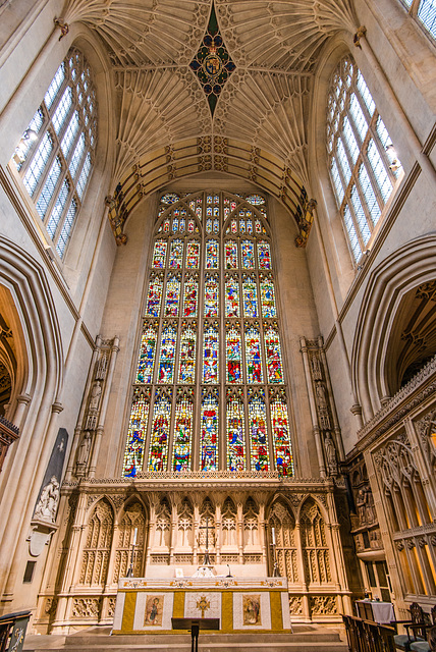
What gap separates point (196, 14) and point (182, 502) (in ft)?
50.1

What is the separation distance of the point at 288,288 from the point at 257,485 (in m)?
7.16

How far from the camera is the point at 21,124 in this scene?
9.07m

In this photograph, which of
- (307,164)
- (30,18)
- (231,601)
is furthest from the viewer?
(307,164)

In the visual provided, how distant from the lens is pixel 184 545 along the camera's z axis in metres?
10.2

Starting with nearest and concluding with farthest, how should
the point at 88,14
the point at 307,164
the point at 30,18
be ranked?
1. the point at 30,18
2. the point at 88,14
3. the point at 307,164

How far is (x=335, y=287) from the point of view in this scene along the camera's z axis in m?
12.4

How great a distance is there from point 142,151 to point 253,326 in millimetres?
7795

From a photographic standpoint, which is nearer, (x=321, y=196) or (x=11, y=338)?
(x=11, y=338)

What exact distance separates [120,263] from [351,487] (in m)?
10.9

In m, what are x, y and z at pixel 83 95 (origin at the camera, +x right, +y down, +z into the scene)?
(-4.35, -7.43, 13.58)

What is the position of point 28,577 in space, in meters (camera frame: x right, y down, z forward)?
(-4.09, 5.41, 9.09)

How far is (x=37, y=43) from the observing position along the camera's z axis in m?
9.67

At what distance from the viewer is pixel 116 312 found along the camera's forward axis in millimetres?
14594

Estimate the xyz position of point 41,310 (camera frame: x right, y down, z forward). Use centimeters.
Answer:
(-416, -37, 992)

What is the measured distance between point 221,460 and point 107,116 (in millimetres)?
12511

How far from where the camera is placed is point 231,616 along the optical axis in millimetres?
6945

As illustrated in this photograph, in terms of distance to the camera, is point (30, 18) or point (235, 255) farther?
point (235, 255)

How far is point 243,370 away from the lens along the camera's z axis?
13883 mm

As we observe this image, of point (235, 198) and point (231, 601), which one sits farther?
point (235, 198)

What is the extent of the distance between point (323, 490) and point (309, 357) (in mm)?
4129

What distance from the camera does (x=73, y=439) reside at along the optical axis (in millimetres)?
11641

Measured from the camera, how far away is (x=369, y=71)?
33.4 ft
